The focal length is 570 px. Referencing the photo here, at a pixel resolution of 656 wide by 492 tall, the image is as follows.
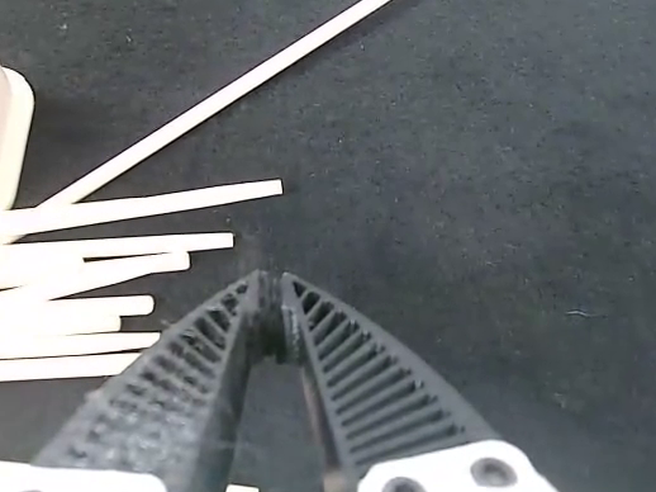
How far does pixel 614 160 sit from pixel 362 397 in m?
0.140

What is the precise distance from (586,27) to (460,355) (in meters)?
0.134

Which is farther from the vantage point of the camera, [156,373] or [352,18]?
[352,18]

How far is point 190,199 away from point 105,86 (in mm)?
62

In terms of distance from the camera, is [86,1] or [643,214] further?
[86,1]

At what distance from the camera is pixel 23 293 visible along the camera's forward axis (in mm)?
176

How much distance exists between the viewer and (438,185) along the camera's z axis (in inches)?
7.46

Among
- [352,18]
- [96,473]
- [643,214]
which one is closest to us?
[96,473]

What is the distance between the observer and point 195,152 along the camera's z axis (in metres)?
0.197

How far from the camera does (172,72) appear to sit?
0.690 ft

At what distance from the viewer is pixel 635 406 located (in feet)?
0.530

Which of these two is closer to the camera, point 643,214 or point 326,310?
point 326,310

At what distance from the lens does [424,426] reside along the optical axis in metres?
0.090

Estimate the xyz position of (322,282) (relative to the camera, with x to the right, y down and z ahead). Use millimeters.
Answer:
(-2, 11, 178)

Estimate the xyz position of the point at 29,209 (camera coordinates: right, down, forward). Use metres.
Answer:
(-0.094, -0.011, 0.180)

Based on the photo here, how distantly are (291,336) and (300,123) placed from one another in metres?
0.100

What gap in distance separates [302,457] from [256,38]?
0.148 m

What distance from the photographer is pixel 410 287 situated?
6.95 inches

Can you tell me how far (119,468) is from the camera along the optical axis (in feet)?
0.268

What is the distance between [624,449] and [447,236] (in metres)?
0.074

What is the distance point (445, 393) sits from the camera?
0.310ft

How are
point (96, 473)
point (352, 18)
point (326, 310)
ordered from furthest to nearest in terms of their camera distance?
point (352, 18)
point (326, 310)
point (96, 473)

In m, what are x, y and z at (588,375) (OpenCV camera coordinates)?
(0.073, 0.036, 0.165)
